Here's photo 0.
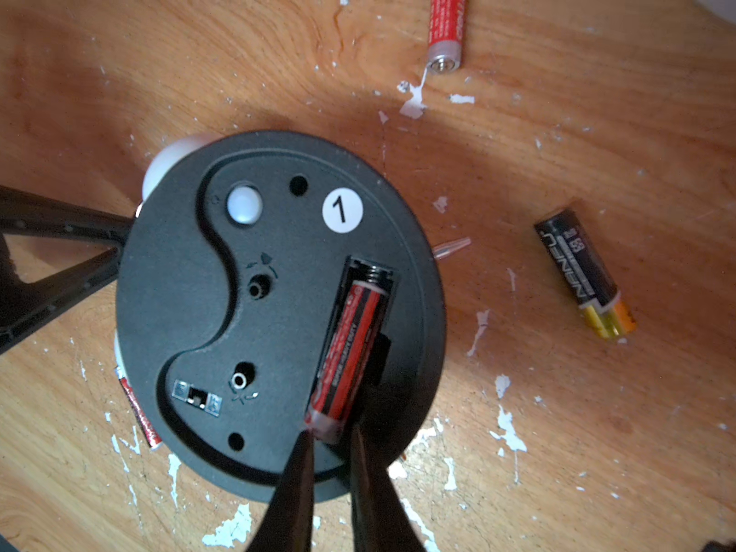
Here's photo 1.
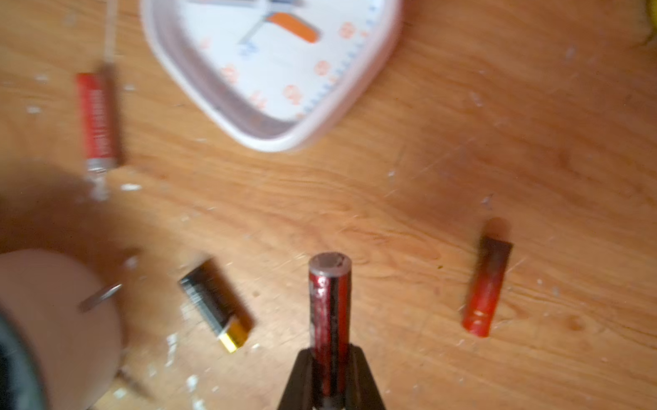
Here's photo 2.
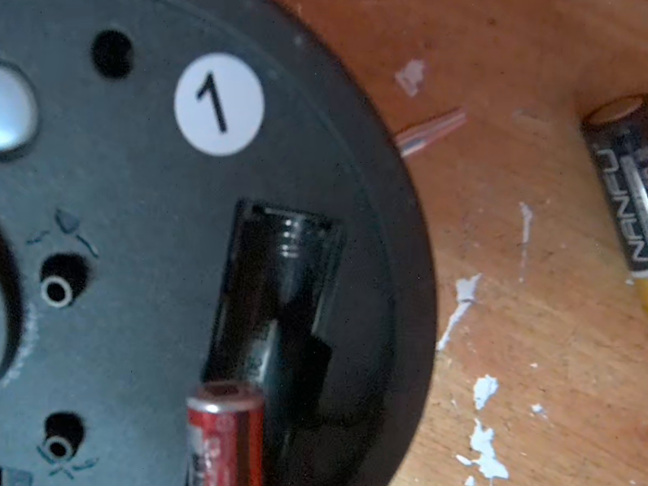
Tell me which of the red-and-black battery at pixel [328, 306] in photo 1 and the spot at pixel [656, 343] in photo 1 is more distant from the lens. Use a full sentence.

In terms of distance to the camera, between the red-and-black battery at pixel [328, 306] in photo 1 and the spot at pixel [656, 343] in photo 1 the larger belongs to the spot at pixel [656, 343] in photo 1.

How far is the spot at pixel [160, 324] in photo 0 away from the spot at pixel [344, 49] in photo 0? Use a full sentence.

The vector from the spot at pixel [160, 324] in photo 0 to the spot at pixel [344, 49] in photo 0 has a length of 137 millimeters.

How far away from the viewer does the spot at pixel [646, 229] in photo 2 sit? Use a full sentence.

The spot at pixel [646, 229] in photo 2 is at a depth of 132 millimeters.

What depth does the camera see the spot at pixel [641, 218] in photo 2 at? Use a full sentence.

The camera sees the spot at pixel [641, 218] in photo 2 at a depth of 132 millimeters.

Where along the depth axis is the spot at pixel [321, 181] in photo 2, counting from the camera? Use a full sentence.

Relative to the camera, the spot at pixel [321, 181] in photo 2 sits at a depth of 85 millimeters.

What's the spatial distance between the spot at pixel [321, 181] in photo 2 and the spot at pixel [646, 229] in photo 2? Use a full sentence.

From the spot at pixel [321, 181] in photo 2 to the spot at pixel [646, 229] in photo 2 it is 83 millimeters.

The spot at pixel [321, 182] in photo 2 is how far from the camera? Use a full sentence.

The depth at the spot at pixel [321, 182] in photo 2 is 85 millimeters.

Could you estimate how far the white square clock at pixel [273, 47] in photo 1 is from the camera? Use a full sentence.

From where the picture was taken, the white square clock at pixel [273, 47] in photo 1 is about 118 millimeters away.

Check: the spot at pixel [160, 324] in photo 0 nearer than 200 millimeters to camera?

Yes

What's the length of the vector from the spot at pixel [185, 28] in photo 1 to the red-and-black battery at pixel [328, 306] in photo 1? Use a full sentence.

The direct distance between the spot at pixel [185, 28] in photo 1 and the red-and-black battery at pixel [328, 306] in photo 1 works out to 126 millimeters.

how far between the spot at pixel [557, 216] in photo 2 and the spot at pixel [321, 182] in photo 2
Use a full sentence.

distance from the spot at pixel [557, 216] in photo 2 to the spot at pixel [321, 182] in photo 2 is roughly 80 millimeters

